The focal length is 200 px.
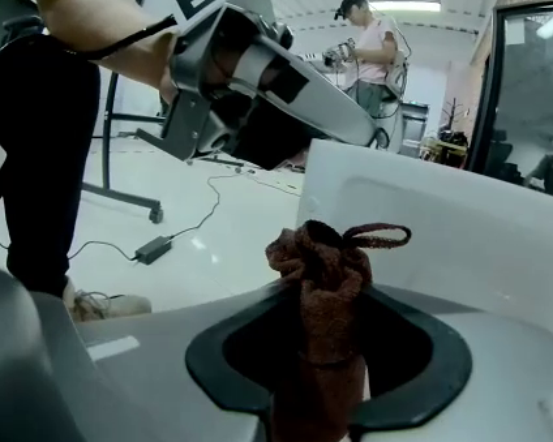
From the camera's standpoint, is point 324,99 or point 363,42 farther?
point 363,42

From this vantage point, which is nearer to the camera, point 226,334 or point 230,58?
point 226,334

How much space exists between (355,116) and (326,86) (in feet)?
0.088

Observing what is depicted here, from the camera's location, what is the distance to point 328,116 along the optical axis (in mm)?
109

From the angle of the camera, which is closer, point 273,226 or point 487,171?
point 487,171

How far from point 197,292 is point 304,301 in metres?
0.483

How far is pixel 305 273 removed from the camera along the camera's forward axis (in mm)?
105

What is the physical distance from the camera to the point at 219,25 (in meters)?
0.090

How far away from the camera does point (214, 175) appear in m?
1.630

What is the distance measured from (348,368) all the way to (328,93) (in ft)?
0.539

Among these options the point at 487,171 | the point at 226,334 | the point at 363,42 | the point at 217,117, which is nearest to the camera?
the point at 226,334

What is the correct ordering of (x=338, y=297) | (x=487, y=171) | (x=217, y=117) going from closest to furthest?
1. (x=338, y=297)
2. (x=217, y=117)
3. (x=487, y=171)

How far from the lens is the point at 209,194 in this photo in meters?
1.176

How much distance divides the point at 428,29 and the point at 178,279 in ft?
14.688

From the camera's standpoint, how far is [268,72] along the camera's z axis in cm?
10.6

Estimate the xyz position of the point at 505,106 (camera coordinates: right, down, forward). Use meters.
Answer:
(0.648, -0.314, 0.257)

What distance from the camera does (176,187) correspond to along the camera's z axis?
1214mm

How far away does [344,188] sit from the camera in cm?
11.0

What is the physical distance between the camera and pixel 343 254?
0.100m

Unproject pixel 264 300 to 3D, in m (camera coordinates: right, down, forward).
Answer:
(-0.006, 0.036, 0.090)

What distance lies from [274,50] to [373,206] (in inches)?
4.63

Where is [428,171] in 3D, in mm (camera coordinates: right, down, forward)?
(75, -23, 76)

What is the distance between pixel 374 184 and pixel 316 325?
8.2 cm
